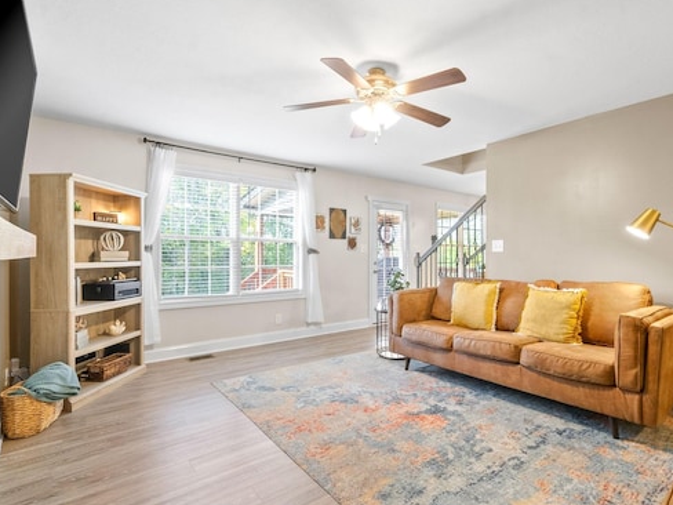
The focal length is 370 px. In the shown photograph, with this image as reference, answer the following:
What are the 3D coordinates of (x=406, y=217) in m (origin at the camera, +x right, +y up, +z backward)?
(1.21, 0.60, -6.28)

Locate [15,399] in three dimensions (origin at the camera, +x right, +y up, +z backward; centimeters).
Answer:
(-190, -88, -239)

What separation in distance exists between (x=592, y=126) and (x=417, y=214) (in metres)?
3.43

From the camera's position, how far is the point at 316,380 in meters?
3.29

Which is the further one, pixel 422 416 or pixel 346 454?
pixel 422 416

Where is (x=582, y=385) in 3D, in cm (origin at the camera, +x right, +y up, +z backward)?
(156, -84, -224)

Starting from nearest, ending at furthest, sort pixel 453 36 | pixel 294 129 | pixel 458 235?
pixel 453 36
pixel 294 129
pixel 458 235

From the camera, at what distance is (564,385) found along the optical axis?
2330 mm

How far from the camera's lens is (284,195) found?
16.4ft

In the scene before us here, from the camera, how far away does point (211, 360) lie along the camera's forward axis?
4.03 meters

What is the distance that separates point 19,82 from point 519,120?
11.3 feet

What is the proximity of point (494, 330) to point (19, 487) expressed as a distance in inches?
125

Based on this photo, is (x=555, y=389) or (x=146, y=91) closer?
(x=555, y=389)

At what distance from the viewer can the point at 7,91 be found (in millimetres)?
1400

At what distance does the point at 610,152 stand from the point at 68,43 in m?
4.00

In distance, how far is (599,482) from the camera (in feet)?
5.66

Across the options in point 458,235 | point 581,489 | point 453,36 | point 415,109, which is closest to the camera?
point 581,489

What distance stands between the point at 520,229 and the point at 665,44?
1.93 meters

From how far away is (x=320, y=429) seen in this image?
2.38 meters

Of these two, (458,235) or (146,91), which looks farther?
(458,235)

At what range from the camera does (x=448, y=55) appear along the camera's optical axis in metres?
2.24

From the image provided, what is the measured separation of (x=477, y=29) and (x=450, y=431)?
2.36 metres

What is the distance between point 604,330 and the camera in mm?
2612
